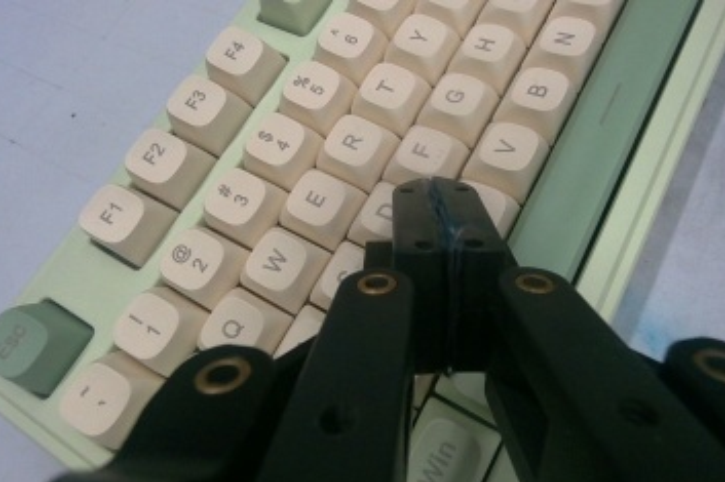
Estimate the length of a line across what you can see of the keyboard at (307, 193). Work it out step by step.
Real size ≈ 19.2 cm
Endpoints: (40, 271), (711, 77)
Size in the image = √((711 - 40)² + (271 - 77)²) = 698 px
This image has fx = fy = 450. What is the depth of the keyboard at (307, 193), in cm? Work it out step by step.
Distance = focal length · real size / size in the image = 450 · 19.2 / 698 = 12.4 cm
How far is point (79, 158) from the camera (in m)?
0.18
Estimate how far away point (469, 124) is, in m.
0.12
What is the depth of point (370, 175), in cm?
11.8
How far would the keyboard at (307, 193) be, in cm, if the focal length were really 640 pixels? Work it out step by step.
Distance = focal length · real size / size in the image = 640 · 19.2 / 698 = 17.6 cm
